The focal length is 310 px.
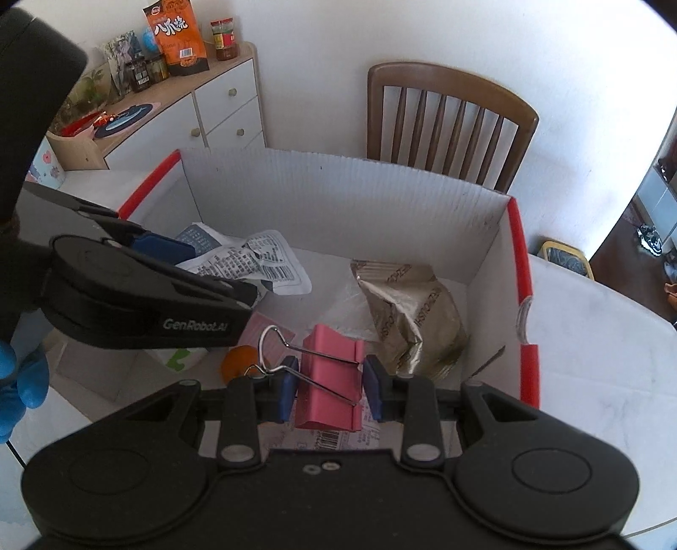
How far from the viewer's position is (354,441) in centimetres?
16.3

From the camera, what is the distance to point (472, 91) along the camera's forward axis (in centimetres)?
61.5

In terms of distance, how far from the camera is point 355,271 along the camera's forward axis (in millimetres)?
209

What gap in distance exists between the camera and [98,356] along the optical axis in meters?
0.186

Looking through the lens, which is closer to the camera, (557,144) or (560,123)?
(560,123)

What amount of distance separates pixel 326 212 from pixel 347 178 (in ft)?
0.130

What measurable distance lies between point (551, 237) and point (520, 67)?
618mm

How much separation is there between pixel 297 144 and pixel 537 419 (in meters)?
1.079

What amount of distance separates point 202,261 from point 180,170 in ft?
0.339

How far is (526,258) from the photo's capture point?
0.158 m

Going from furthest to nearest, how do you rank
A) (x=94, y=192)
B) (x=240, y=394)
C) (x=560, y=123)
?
1. (x=560, y=123)
2. (x=94, y=192)
3. (x=240, y=394)

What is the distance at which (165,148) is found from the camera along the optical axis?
0.571 metres

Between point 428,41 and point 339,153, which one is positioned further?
point 339,153

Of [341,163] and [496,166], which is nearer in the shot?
[341,163]

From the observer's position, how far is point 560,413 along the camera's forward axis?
20.1cm

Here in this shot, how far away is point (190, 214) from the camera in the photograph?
27.7 centimetres

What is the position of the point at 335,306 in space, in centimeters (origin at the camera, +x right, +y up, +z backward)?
(0.4, -1.5, -26.3)

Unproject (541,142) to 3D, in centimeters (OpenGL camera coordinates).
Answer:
(60.7, 42.0, -68.8)

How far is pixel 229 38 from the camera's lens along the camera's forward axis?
65.3cm

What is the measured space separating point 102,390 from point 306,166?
237 mm

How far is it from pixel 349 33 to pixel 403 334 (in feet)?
2.729

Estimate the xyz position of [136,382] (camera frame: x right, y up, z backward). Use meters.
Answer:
(-0.162, -0.078, -0.219)

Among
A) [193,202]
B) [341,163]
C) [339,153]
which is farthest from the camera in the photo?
[339,153]
